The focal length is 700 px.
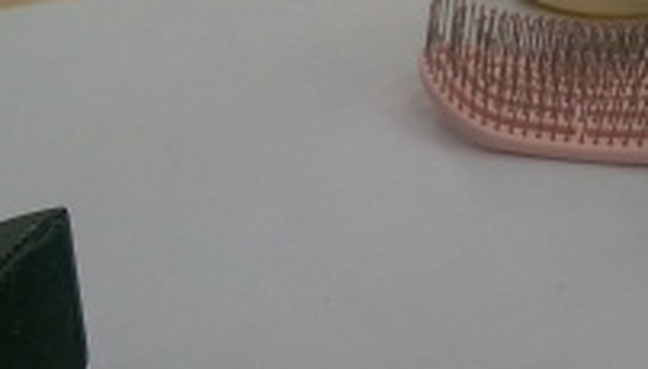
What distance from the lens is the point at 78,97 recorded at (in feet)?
0.976

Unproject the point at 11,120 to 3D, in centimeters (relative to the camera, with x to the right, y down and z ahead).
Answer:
(-12.5, -2.5, 28.4)

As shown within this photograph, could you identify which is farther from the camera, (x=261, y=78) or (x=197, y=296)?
(x=261, y=78)

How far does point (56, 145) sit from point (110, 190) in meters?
0.042

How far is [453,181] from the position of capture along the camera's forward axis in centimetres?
23.7

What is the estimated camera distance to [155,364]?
6.87 inches

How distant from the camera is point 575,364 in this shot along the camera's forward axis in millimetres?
169

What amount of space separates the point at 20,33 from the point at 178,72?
100 millimetres

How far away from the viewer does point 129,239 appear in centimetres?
21.7

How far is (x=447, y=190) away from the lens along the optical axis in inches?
9.15

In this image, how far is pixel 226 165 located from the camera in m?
0.251

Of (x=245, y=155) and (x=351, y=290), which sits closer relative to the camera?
(x=351, y=290)

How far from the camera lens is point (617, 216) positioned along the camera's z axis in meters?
0.218

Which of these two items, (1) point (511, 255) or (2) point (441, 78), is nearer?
(1) point (511, 255)

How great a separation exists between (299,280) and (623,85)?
0.152 metres

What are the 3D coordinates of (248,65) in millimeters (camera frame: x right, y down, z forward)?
(-34, -53, 318)

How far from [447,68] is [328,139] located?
5.5 centimetres

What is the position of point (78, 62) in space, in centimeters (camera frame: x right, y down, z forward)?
(-11.3, -5.6, 32.8)

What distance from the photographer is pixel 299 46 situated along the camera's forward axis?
1.095 ft

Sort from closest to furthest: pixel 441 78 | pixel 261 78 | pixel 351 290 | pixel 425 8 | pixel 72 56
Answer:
pixel 351 290 → pixel 441 78 → pixel 261 78 → pixel 72 56 → pixel 425 8

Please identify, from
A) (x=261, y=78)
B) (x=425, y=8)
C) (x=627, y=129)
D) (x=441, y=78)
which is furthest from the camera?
(x=425, y=8)

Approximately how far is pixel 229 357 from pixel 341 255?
49 millimetres
